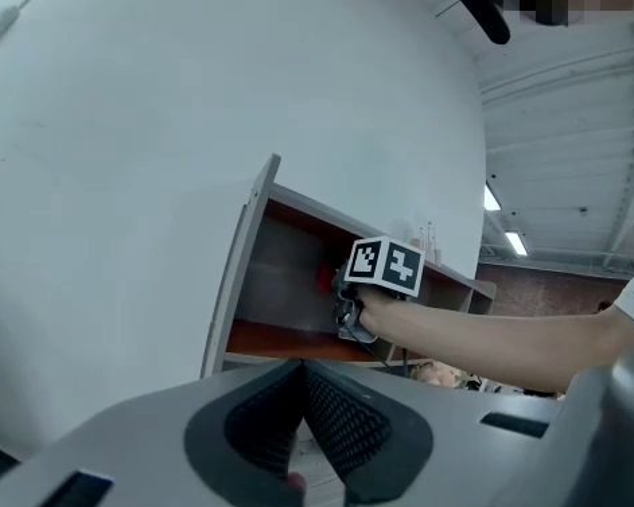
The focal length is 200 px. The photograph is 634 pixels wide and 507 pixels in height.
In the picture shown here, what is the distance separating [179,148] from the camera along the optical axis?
29.7cm

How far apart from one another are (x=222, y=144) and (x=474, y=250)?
1.02 meters

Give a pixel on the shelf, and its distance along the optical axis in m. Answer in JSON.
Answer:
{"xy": [282, 342], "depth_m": 0.324}

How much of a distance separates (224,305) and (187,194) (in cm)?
21.2

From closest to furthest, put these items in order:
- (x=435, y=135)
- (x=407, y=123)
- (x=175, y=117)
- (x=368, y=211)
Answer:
(x=175, y=117) → (x=368, y=211) → (x=407, y=123) → (x=435, y=135)

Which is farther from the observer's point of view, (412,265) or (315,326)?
(315,326)

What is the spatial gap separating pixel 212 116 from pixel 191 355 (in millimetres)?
458

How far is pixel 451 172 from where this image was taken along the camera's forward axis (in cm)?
67.5

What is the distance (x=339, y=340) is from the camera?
41.3 centimetres

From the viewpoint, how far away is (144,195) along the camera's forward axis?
27.7 centimetres

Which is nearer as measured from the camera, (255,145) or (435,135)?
(255,145)

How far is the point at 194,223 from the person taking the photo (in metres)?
0.32

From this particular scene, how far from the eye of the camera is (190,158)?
30.8 centimetres

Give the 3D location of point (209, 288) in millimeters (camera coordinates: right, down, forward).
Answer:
(-193, 63, 335)

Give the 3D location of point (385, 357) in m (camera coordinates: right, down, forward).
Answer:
(0.138, 0.206, 0.367)

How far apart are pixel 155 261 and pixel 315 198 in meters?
0.33

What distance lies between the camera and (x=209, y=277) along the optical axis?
0.33m

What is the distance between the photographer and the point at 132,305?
0.895ft
